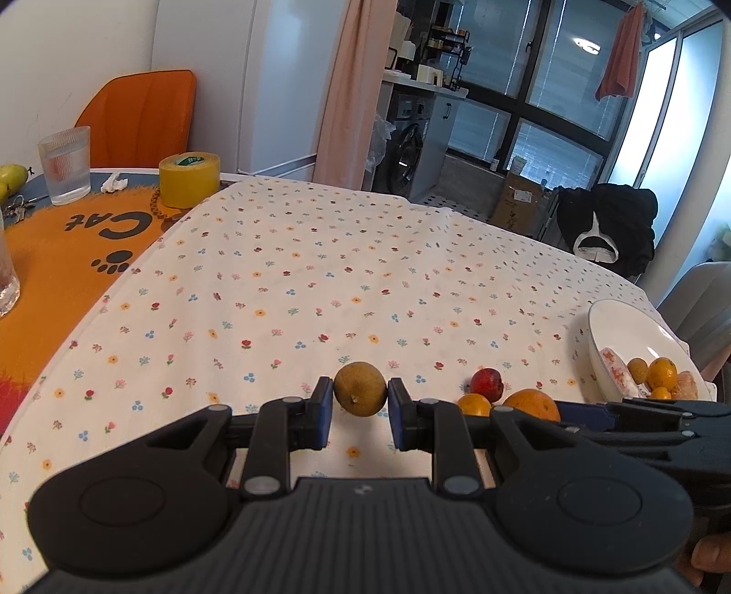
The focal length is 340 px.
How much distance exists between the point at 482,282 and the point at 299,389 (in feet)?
0.755

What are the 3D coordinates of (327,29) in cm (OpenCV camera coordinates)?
(-10.5, -82.8, 76.6)

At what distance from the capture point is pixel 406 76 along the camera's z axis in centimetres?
136.1

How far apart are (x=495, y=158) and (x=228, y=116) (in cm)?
231.7

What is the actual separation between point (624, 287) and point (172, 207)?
68.7 centimetres

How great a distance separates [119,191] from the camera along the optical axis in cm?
37.1

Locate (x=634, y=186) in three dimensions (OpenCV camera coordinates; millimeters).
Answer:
(1536, -674, 1373)

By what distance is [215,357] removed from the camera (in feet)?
0.648

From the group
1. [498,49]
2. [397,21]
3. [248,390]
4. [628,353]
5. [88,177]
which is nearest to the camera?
[248,390]

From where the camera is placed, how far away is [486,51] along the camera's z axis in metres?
2.019

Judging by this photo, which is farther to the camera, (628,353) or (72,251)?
(628,353)

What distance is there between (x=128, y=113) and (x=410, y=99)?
4.231 feet

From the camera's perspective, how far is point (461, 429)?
0.083m

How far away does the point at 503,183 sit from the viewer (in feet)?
7.793

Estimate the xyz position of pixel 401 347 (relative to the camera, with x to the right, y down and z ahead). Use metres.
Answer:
(0.029, 0.031, 0.249)

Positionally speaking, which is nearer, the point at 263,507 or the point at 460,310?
the point at 263,507

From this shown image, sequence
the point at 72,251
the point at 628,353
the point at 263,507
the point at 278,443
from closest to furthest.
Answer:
the point at 263,507
the point at 278,443
the point at 72,251
the point at 628,353

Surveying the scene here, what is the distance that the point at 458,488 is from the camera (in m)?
0.059

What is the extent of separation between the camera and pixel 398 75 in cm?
128.0

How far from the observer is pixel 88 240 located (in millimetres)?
278

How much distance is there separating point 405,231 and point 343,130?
841 millimetres

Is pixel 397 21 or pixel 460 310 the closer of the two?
pixel 460 310

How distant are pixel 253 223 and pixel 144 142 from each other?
74.1 cm
